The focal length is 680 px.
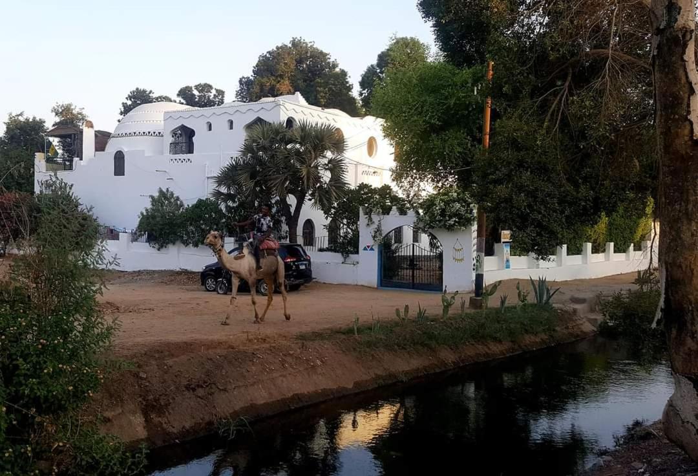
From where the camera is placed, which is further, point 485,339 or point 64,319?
point 485,339

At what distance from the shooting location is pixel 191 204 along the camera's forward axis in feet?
109

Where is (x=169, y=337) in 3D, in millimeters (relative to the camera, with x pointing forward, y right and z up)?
(12617, -3307, -1841)

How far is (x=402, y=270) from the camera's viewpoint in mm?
23688

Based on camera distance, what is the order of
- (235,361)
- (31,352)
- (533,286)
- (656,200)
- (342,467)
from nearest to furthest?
(31,352), (342,467), (235,361), (656,200), (533,286)

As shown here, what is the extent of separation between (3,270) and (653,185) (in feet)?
39.5

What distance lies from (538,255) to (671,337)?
55.5ft

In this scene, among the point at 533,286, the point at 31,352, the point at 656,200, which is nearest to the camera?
the point at 31,352

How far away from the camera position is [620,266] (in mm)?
33844

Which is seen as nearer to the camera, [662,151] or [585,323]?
[662,151]

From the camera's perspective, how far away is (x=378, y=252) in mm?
24062

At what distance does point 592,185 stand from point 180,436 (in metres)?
9.99

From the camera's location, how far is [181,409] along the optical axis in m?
9.91

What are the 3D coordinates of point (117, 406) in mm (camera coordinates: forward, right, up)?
(9211, -3110, -2266)

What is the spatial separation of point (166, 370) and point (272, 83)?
50265 millimetres

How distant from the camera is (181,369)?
1045cm

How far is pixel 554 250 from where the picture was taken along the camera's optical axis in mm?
22953

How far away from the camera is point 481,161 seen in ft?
52.0

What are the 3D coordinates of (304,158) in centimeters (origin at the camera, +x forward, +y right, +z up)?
(2455, -161, 286)

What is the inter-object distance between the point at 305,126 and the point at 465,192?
6.87 metres

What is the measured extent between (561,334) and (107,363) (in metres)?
12.9

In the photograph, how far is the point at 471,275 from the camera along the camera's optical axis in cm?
2220

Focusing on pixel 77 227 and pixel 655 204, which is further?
pixel 655 204
